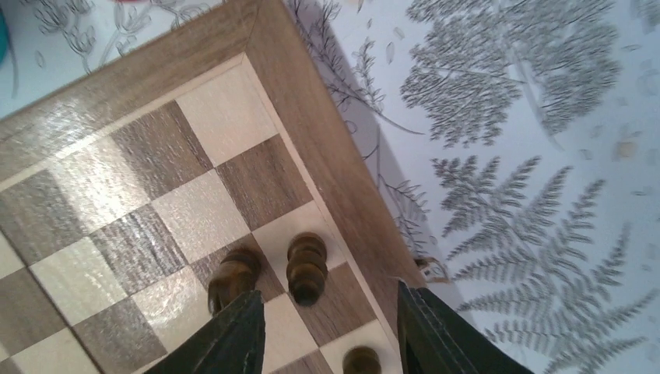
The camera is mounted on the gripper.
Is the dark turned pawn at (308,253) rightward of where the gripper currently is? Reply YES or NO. NO
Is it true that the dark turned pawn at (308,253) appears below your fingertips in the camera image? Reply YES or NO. NO
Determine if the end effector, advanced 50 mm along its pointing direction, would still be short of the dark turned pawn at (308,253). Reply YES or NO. NO
